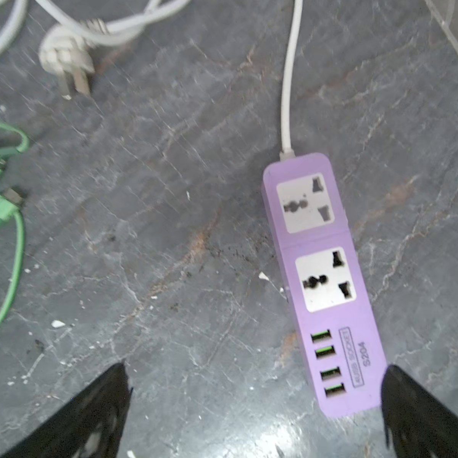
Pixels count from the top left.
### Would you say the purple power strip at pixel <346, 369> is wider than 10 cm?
Nope.

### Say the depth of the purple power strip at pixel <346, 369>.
16.2 cm.

